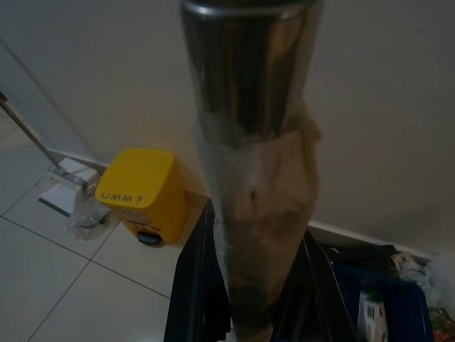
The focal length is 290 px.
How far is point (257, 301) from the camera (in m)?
0.065
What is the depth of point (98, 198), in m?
0.920
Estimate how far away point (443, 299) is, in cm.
76.7
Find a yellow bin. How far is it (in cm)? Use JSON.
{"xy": [141, 201], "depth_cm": 88.7}
